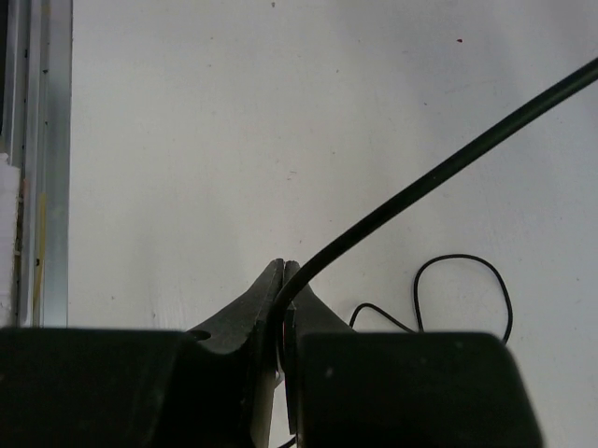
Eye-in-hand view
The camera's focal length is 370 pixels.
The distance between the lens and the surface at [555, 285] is 0.345 m.
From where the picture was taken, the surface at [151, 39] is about 0.372 m away.
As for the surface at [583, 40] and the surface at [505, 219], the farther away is the surface at [583, 40].
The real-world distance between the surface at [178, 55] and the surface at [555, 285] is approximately 0.434 m.
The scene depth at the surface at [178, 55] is 0.370 m.
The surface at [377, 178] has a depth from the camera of 0.355 m.
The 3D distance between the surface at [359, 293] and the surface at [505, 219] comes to 0.167 m.
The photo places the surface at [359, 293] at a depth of 0.325 m.
